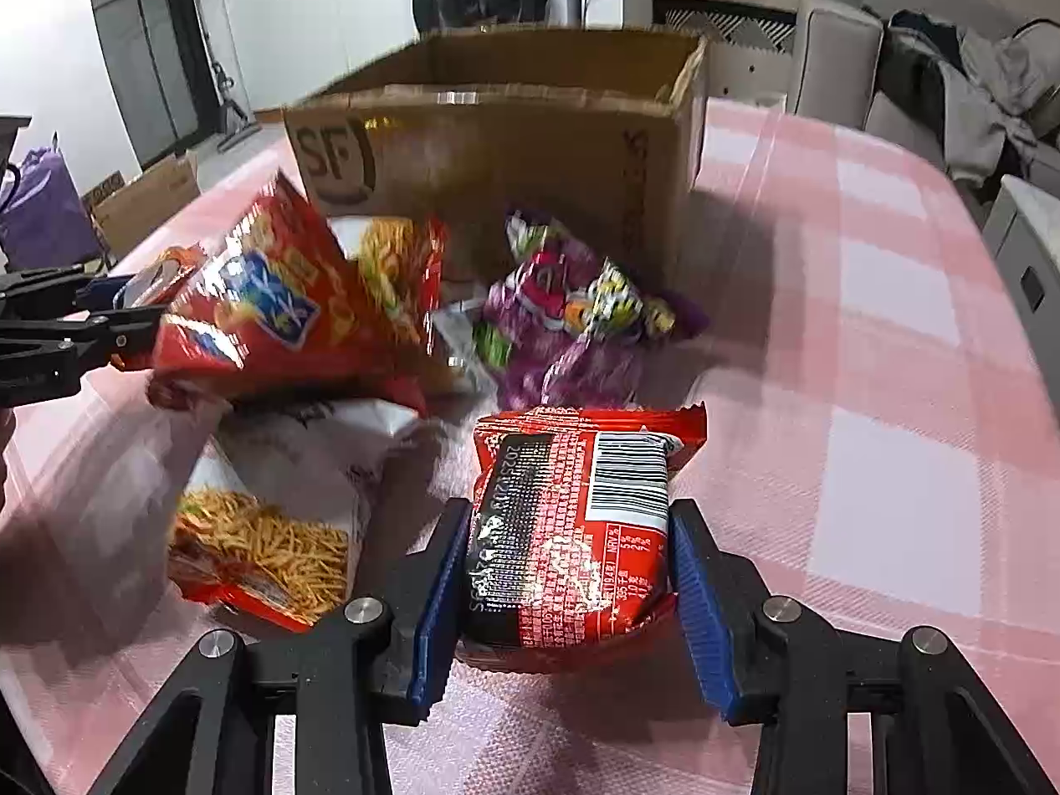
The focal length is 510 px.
> teleop here, will the red Oreo packet at pixel (567, 546) fit between the pads at 8 centimetres open?
a. Yes
b. No
a
> Give the depth of the red Oreo packet at pixel (567, 546) relative to the camera.
a. 18.3 centimetres
b. 10.2 centimetres
c. 32.7 centimetres
d. 58.6 centimetres
b
> Of the cardboard box at pixel (571, 123) and the white noodle-snack bag, which sits deeper in the scene?
a. the cardboard box
b. the white noodle-snack bag
a
